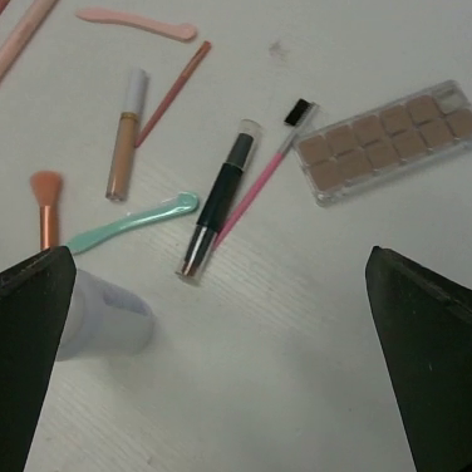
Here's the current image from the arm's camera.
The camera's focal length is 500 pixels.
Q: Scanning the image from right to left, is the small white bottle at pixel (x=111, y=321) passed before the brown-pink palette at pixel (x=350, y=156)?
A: No.
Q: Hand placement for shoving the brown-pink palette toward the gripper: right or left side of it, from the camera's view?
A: Right.
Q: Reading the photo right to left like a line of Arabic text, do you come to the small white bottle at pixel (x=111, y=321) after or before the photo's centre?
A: After.
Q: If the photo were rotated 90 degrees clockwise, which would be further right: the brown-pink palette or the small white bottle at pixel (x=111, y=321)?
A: The brown-pink palette.
